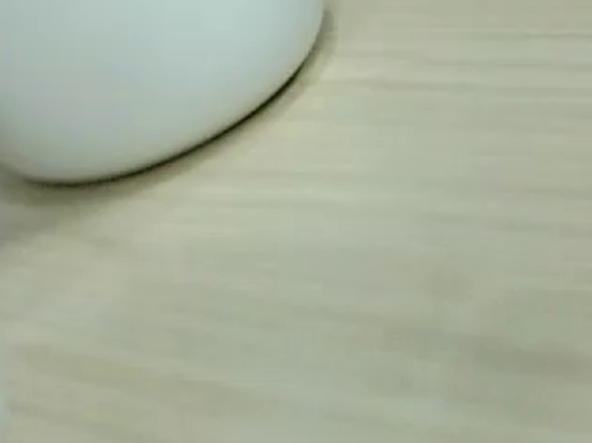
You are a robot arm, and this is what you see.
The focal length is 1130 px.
If I'm looking through this camera, how far away is the surface at 235,62? Round it.
Answer: Roughly 19 cm from the viewpoint.
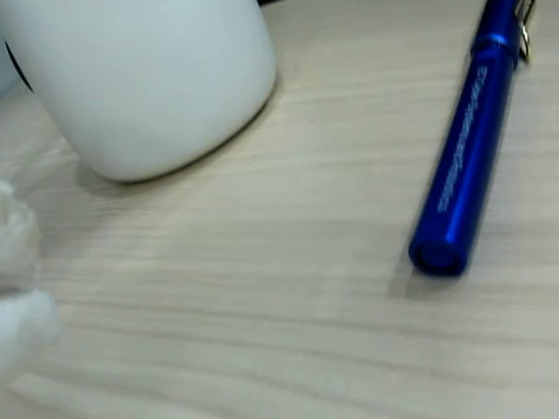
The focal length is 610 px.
If I'm looking through this camera, how far away is the surface at 516,51? Round it.
Answer: Roughly 15 cm from the viewpoint.
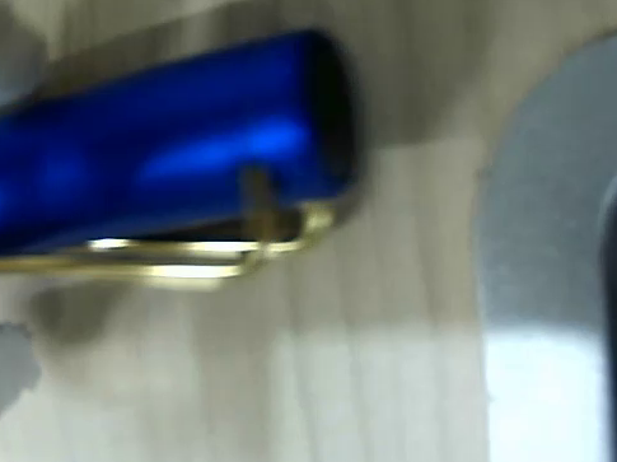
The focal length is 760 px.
If I'm looking through this camera, how far away is the surface at 361,13? Round it.
Answer: Roughly 5 cm from the viewpoint.
